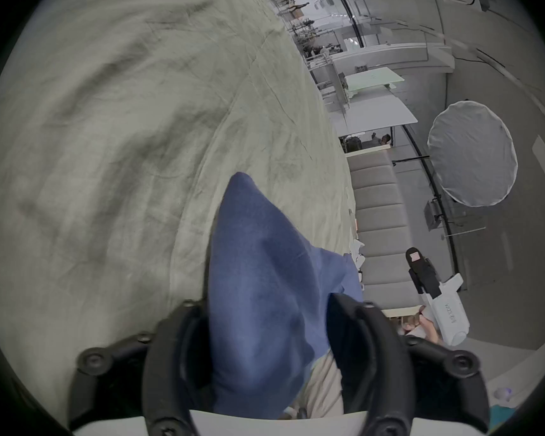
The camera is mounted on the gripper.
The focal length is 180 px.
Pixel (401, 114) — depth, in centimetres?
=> 221.0 centimetres
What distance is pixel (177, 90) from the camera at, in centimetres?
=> 8.5 centimetres
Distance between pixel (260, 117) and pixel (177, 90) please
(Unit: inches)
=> 4.2 inches
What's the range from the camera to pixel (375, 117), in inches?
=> 97.5 inches
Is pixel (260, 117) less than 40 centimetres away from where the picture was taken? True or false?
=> true
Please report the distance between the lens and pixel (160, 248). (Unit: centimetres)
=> 7.6 centimetres
